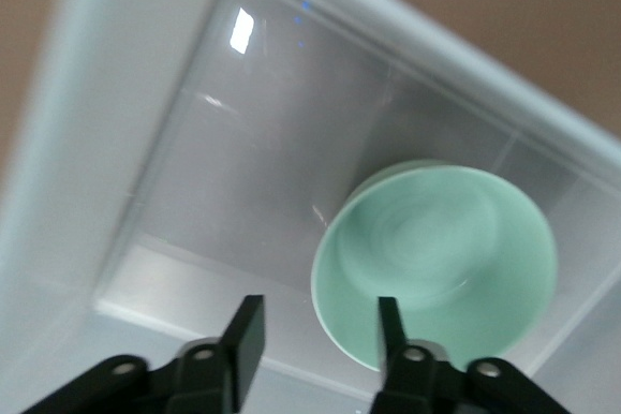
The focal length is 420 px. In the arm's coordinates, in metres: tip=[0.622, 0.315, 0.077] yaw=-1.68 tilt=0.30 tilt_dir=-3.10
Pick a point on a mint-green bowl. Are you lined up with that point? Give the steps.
Mint-green bowl: pixel (440, 264)
Going straight down, the gripper lands at: (320, 244)
Offset right in the image ≈ 0.070 m
Offset up in the image ≈ -0.034 m
Image right, in the arm's axes = (cos(yaw), sin(yaw)) = (cos(-1.68), sin(-1.68)) = (-0.109, -0.994)
Image up, in the arm's axes = (-sin(yaw), cos(yaw)) = (0.994, -0.109)
Move = offset right · image right + offset up · image up = 0.070 · (-0.109, -0.994) + (-0.034) · (0.994, -0.109) = (-0.041, -0.066) m
Target = tip + move = (0.622, 0.315) + (-0.041, -0.066) = (0.581, 0.249) m
Distance to move = √((-0.041)² + (-0.066)²) = 0.078 m
Lined up (within 0.02 m)? 0.078 ≥ 0.02, so no
